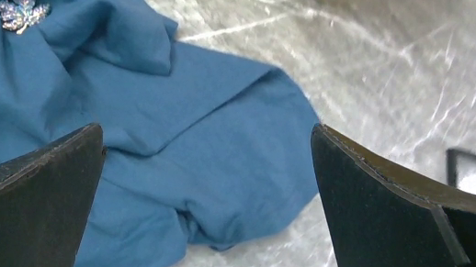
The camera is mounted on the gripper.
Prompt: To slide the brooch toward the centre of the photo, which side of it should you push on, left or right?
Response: Left.

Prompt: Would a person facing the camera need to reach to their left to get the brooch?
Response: No.

